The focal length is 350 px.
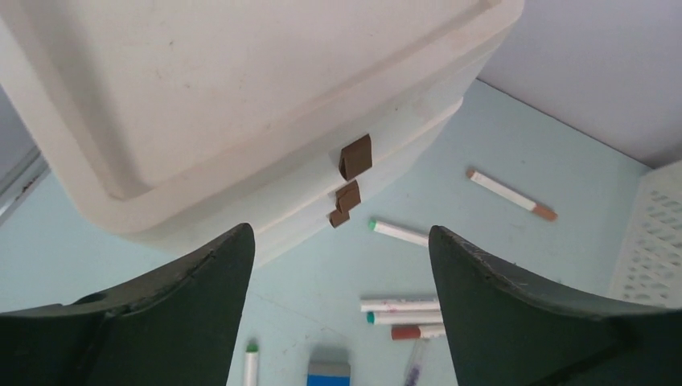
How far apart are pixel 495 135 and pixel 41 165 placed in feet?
1.905

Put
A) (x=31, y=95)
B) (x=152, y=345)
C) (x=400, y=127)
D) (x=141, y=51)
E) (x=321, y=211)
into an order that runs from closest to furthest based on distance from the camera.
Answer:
(x=152, y=345), (x=31, y=95), (x=141, y=51), (x=400, y=127), (x=321, y=211)

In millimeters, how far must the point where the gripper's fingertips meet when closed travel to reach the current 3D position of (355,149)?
80

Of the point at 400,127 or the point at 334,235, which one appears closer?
the point at 400,127

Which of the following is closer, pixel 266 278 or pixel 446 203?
pixel 266 278

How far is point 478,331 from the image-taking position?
97 mm

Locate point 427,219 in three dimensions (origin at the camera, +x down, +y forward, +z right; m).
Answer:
(0.031, 0.425, 0.104)

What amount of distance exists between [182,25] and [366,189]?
0.215m

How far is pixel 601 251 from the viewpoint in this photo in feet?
1.415

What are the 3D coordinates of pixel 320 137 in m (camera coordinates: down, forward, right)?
(-0.029, 0.178, -0.011)

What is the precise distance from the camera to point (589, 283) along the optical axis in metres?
0.418

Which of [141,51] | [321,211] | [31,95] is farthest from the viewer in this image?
[321,211]

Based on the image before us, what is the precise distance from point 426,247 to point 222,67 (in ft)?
1.010

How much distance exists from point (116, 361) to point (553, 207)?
1.622 feet

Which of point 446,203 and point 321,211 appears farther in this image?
point 446,203

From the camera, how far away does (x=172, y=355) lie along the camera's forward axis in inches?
3.19

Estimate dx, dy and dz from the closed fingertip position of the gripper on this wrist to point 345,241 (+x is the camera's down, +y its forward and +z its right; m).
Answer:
(0.038, 0.259, 0.005)

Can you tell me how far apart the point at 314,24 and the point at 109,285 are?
13.93 inches

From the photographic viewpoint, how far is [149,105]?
17.4 cm

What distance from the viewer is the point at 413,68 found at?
189 mm

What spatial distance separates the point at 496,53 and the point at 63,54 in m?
0.455

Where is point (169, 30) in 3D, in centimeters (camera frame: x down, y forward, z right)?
(-9.1, 19.0, -9.6)

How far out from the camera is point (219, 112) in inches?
6.95

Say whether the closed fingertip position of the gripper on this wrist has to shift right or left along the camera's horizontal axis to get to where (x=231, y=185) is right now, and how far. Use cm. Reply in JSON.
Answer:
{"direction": "left", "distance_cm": 5.1}

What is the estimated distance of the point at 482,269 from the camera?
0.314 ft

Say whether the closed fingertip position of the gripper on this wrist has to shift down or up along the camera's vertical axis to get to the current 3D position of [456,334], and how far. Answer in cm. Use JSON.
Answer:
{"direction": "down", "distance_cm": 2.9}

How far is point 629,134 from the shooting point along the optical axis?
451 millimetres
